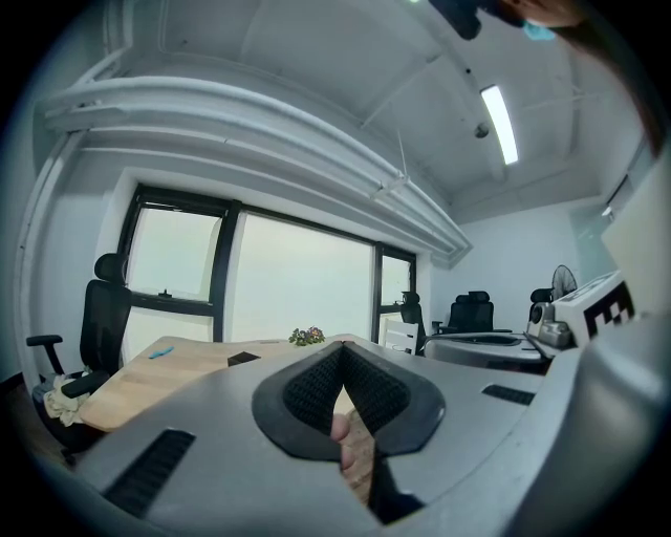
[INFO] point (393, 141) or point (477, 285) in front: Point (393, 141)
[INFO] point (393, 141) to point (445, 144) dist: 0.79 m
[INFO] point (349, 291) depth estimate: 1.76 m
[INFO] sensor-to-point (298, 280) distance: 1.45 m
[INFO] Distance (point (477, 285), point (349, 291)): 2.40 m
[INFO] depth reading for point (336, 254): 1.71 m
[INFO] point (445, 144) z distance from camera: 1.72 m
